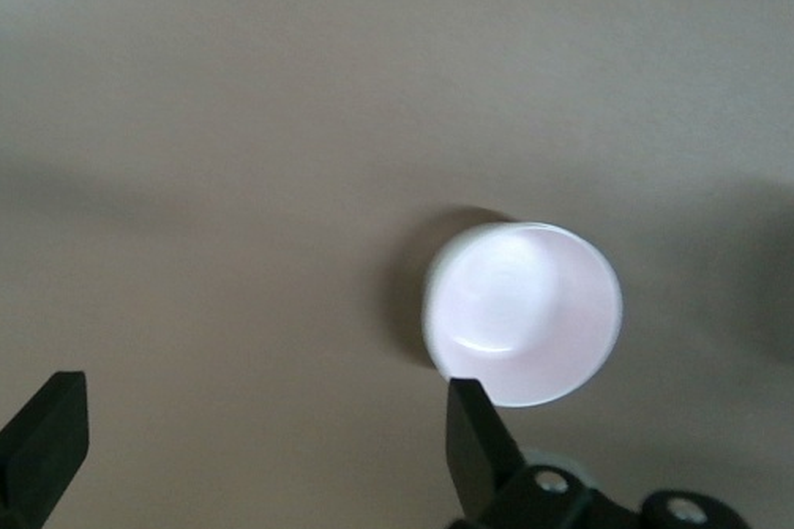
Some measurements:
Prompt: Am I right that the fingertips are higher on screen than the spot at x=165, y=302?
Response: No.

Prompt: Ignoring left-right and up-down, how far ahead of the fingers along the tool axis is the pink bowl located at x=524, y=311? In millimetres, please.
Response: 241 mm.

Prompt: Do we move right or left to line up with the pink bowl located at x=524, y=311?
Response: Right.

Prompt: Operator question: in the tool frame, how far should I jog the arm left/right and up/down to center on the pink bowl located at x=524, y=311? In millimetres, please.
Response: Right 156 mm, down 47 mm.

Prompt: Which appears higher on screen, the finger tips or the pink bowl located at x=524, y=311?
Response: The pink bowl located at x=524, y=311.

